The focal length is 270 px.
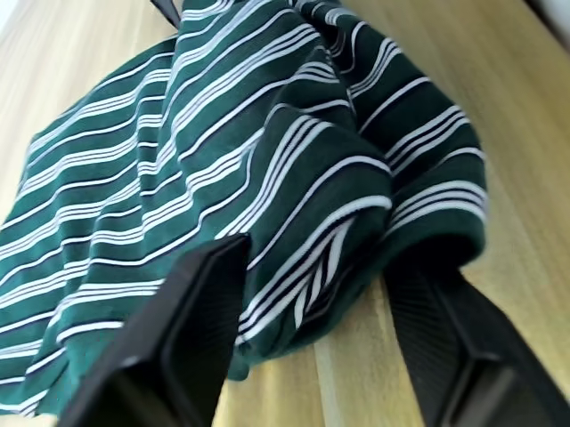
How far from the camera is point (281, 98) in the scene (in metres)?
0.103

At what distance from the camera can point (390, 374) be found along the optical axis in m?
0.105

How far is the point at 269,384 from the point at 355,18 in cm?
17.5

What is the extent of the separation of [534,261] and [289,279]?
93 mm

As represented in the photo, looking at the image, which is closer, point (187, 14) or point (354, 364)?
point (354, 364)

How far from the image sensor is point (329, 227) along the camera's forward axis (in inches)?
2.99

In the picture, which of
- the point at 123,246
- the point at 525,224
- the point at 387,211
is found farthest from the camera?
the point at 123,246

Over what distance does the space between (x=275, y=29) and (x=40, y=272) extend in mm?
199

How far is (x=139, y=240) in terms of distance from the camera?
0.484ft

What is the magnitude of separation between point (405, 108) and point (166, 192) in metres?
0.127

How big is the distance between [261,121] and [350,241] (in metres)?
0.071

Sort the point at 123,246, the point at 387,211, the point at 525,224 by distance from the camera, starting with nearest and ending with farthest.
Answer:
1. the point at 387,211
2. the point at 525,224
3. the point at 123,246

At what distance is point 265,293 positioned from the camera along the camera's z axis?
8.6 cm

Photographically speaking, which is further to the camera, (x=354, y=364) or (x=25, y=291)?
(x=25, y=291)

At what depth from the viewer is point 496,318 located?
0.185 ft

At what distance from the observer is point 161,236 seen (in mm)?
140

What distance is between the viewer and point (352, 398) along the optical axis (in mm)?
106

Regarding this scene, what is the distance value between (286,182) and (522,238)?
9.4 cm

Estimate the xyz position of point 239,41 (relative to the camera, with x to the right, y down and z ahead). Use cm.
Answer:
(-2.5, -9.4, 13.4)

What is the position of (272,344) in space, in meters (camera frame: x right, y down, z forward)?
(-0.006, 0.037, 0.088)

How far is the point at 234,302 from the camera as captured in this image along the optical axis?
81 millimetres

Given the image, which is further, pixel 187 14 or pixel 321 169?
pixel 187 14

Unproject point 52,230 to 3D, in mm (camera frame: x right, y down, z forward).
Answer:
(-157, 0, 178)
